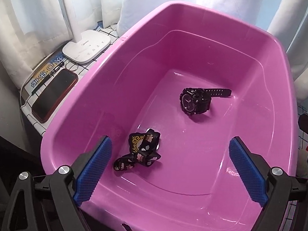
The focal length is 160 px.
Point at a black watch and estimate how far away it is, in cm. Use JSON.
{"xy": [196, 101], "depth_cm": 31.0}
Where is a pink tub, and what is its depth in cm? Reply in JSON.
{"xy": [284, 65], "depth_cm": 20.7}
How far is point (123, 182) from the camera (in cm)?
25.4
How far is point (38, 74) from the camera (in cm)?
37.5
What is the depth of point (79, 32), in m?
0.421
